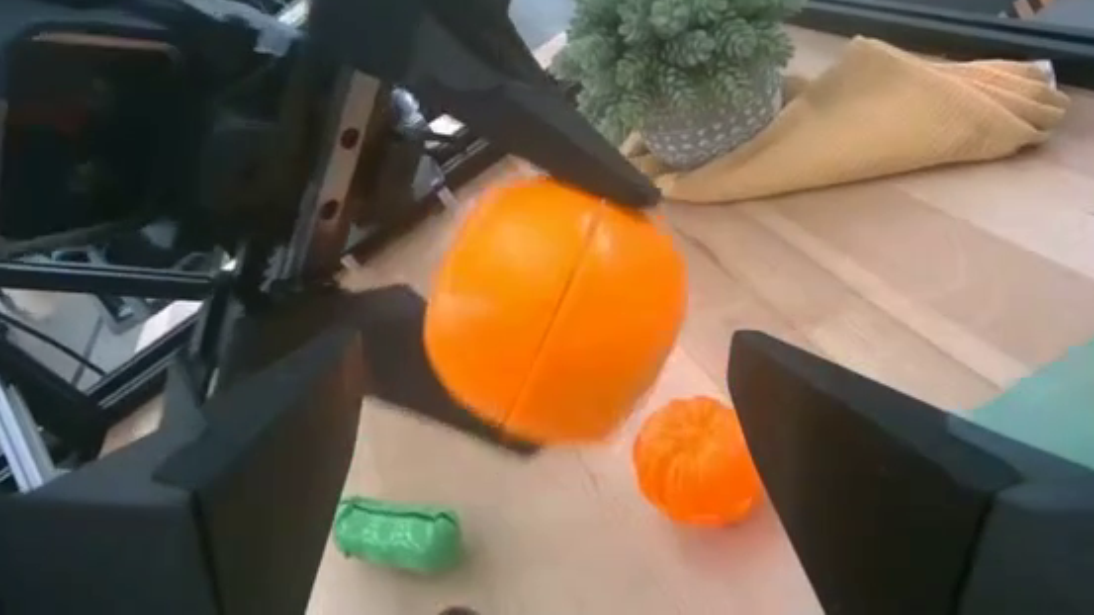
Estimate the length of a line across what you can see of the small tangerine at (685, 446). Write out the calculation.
Physical span ≈ 5.0 cm
Edge pixels: (670, 402), (714, 527)
Span in pixels = √((714 − 670)² + (527 − 402)²) = 133 px
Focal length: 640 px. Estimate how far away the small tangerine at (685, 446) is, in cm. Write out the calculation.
Distance from the camera = focal length × physical span / span in pixels = 640 × 5.0 / 133 = 24.1 cm
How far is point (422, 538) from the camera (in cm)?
29.7
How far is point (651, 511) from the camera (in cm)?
28.1
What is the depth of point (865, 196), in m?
0.34
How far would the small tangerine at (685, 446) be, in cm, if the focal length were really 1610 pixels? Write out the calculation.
Distance from the camera = focal length × physical span / span in pixels = 1610 × 5.0 / 133 = 60.5 cm
